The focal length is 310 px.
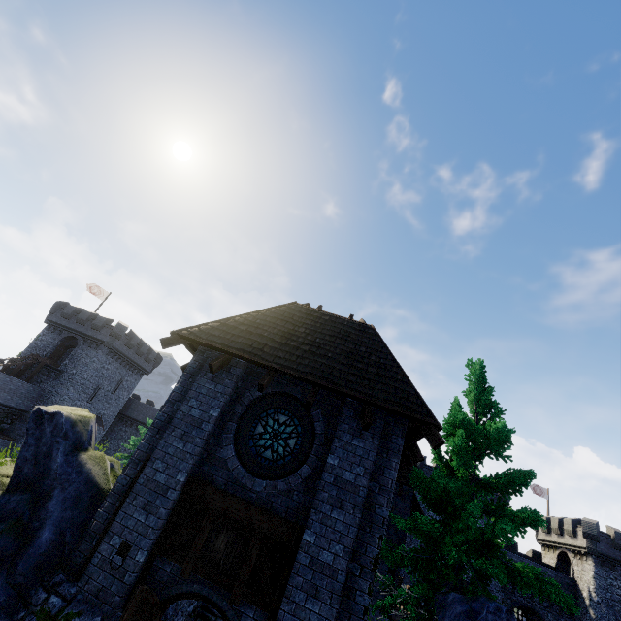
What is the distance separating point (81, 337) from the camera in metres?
39.7

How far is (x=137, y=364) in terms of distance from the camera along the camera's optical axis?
44.3m

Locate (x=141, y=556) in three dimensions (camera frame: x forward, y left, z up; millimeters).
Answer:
(6211, 3387, -4920)

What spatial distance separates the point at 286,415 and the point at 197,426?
2.19 m

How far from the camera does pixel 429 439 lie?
687cm

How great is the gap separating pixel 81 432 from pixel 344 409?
22.3ft

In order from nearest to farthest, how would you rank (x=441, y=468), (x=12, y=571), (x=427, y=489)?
(x=12, y=571) → (x=427, y=489) → (x=441, y=468)

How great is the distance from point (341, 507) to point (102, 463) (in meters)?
6.24

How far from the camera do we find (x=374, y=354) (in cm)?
918

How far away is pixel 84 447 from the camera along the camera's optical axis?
8.00 metres

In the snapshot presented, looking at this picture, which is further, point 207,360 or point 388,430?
point 207,360

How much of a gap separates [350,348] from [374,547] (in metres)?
4.70

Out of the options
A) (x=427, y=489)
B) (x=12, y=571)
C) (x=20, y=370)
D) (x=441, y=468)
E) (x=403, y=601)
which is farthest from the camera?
(x=20, y=370)

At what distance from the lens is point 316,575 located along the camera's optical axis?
595cm

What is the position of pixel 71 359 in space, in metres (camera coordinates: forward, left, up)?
(38.12, 29.37, -6.02)

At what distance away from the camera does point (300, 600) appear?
5777 mm

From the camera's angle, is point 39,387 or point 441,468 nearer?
point 441,468

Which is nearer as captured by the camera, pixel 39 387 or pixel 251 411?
pixel 251 411

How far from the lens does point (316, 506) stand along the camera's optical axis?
257 inches

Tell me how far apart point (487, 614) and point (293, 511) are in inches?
165

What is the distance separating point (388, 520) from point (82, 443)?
49.2ft

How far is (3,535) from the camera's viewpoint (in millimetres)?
5844

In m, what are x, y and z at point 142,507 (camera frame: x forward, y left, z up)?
(6.64, 3.60, -4.23)
